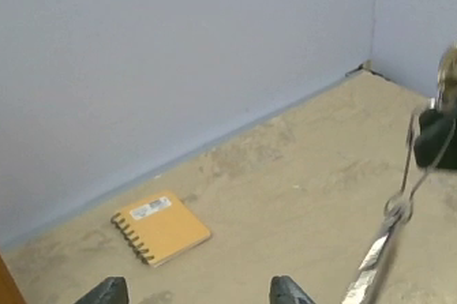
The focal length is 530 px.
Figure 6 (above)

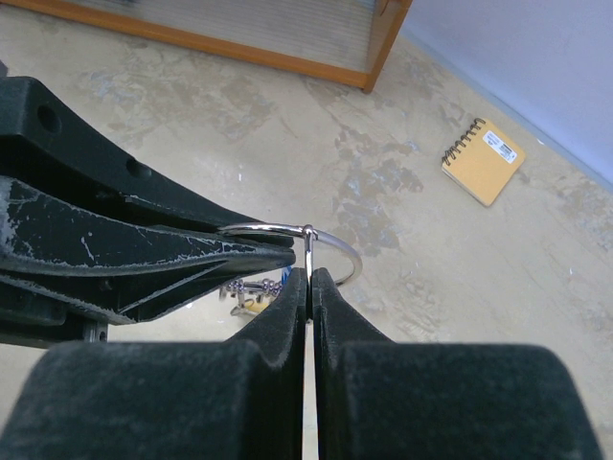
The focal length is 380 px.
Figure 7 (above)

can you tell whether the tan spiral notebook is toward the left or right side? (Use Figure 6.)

left

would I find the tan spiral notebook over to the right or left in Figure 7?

right

